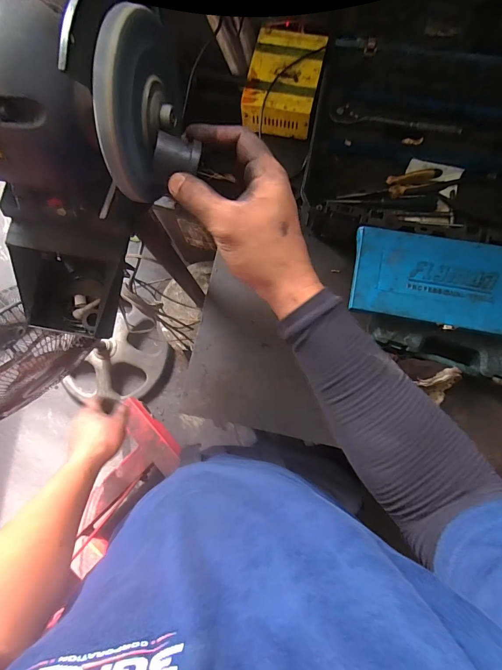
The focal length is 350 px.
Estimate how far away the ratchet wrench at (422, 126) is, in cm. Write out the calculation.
Edges: (329, 115), (462, 128)
Real size across the line of sight ≈ 25.3 cm
Apparent size = sqrt((462 - 329)^2 + (128 - 115)^2) = 134 px
Depth = focal length * real size / apparent size = 350 * 25.3 / 134 = 66.1 cm
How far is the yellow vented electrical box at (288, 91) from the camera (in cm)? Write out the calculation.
Edges: (292, 30), (270, 135)
Real size across the line of sight ≈ 21.4 cm
Apparent size = sqrt((292 - 270)^2 + (135 - 30)^2) = 107 px
Depth = focal length * real size / apparent size = 350 * 21.4 / 107 = 70.0 cm
